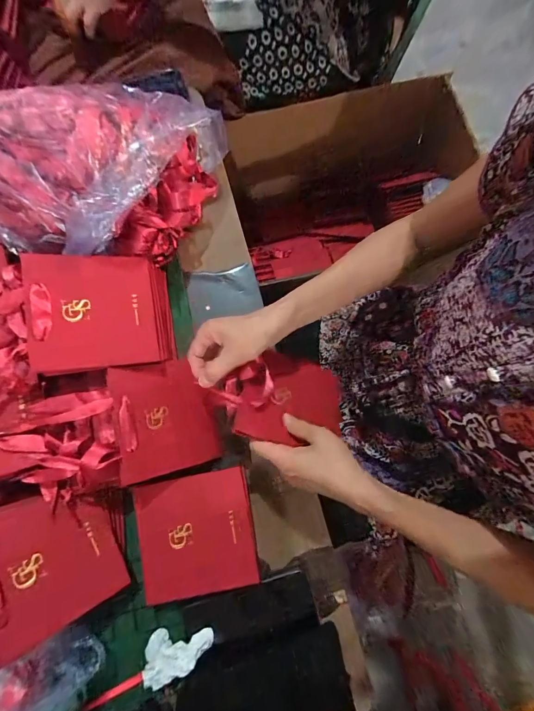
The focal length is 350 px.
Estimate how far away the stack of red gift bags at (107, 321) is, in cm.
43.3
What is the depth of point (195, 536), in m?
0.43
